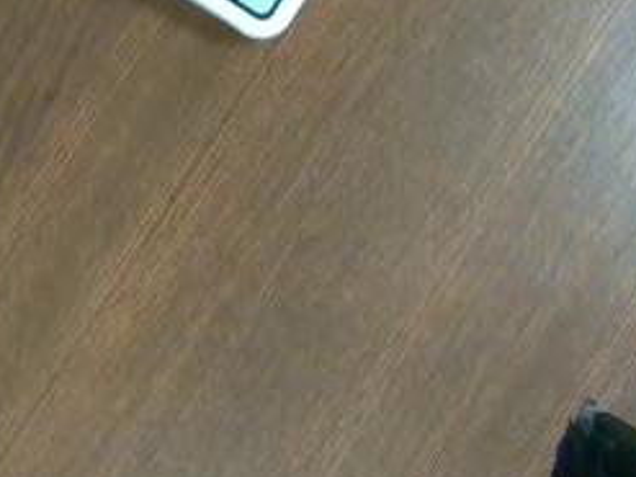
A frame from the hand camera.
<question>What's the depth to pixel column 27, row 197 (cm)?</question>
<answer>Looks like 31.7 cm.</answer>
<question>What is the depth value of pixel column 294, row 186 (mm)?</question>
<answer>Approximately 328 mm.</answer>
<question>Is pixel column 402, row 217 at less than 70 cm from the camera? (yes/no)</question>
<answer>yes</answer>
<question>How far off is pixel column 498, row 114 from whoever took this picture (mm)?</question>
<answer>I'd estimate 335 mm.</answer>
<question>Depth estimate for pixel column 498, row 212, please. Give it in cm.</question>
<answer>33.6 cm, roughly.</answer>
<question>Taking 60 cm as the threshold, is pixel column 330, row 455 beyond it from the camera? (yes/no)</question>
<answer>no</answer>
